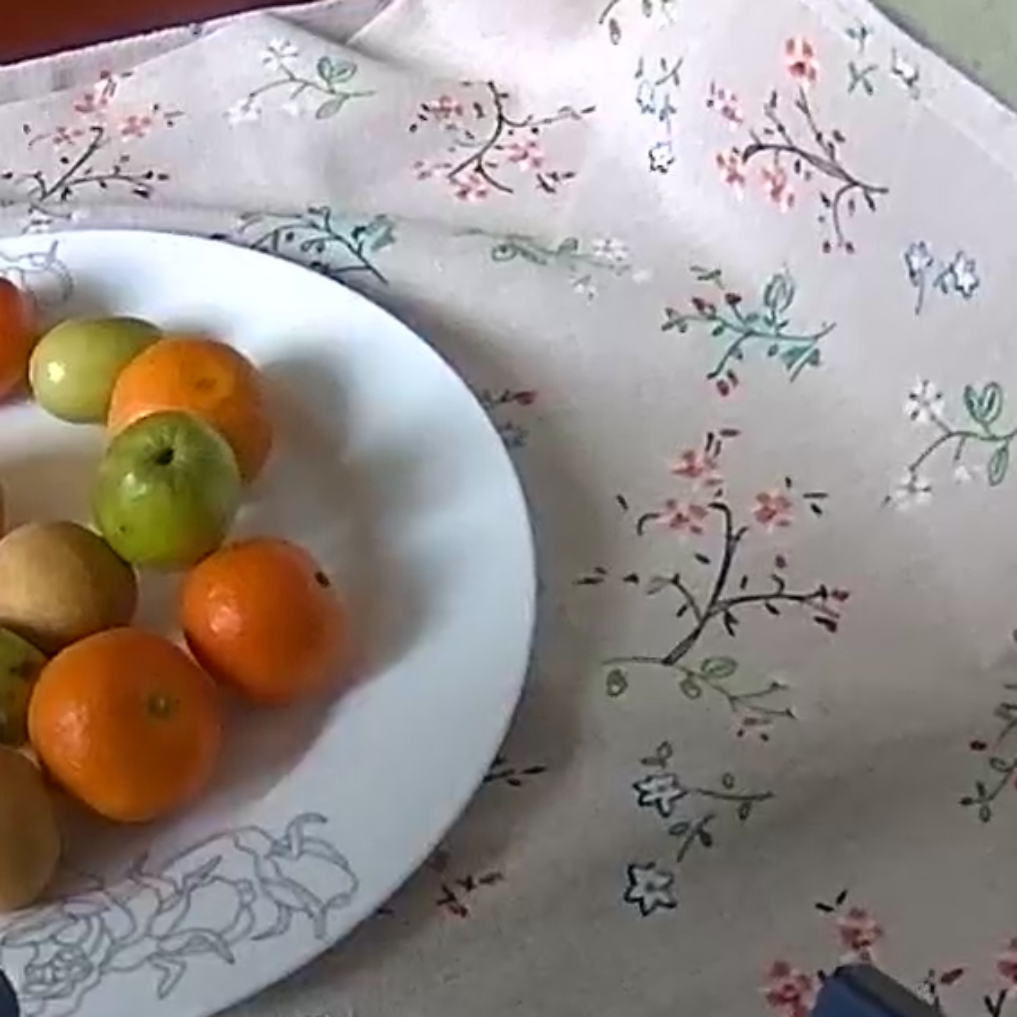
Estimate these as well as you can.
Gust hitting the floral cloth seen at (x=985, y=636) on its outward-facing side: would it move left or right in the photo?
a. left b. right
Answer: a. left
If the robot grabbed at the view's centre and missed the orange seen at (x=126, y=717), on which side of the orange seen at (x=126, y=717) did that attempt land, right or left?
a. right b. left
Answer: a. right
